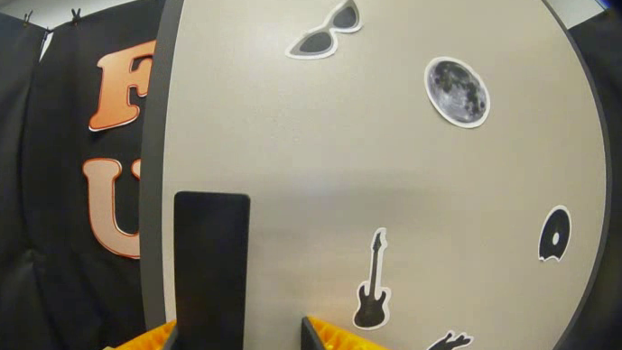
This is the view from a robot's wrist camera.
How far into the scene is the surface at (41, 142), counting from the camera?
About 58.7 cm.
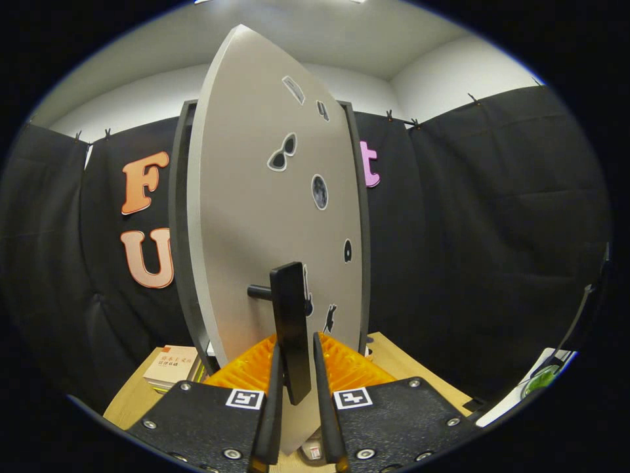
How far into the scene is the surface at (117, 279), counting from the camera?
About 61.0 cm.
